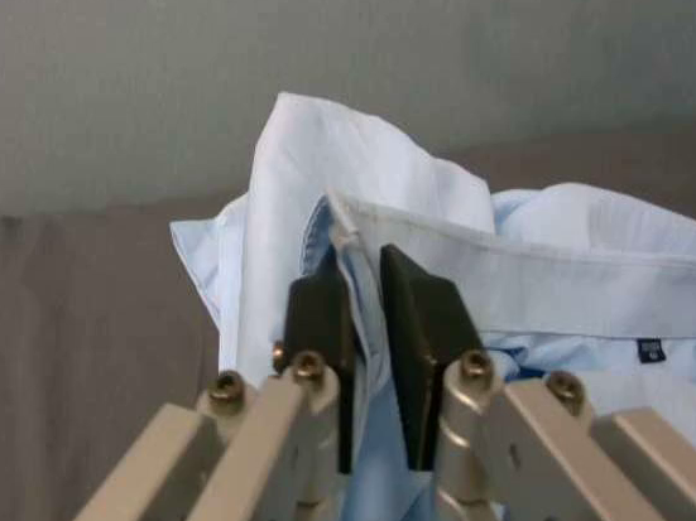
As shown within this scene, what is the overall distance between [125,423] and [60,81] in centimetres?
30.0

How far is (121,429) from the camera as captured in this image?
8.97 inches

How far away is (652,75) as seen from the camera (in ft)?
1.741

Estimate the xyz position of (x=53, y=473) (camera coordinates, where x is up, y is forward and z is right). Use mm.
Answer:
(-88, 212, -161)

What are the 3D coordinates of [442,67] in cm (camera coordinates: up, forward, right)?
(16.1, 46.7, 10.4)

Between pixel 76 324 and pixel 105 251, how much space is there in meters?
0.066

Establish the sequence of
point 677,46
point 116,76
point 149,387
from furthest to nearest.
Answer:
point 677,46, point 116,76, point 149,387

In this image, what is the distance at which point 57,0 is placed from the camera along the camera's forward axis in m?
0.358

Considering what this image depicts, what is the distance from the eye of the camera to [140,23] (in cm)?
38.2

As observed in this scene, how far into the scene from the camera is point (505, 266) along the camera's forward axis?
18.0cm

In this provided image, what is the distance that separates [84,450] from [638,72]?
0.641 m

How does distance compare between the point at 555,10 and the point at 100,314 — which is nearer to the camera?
the point at 100,314

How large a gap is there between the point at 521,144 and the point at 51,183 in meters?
0.534

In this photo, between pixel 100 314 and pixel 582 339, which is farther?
pixel 100 314

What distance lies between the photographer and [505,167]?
438 mm

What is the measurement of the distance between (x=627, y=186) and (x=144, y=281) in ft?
1.539

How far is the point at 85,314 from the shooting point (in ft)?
0.932

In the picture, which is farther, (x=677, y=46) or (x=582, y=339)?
(x=677, y=46)

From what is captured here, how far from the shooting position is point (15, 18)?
14.05 inches

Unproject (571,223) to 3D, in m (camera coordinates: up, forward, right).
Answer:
(0.017, 0.260, 0.137)

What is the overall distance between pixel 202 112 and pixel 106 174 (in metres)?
0.122

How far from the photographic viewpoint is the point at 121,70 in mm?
397

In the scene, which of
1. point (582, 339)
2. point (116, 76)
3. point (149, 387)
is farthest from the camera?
point (116, 76)
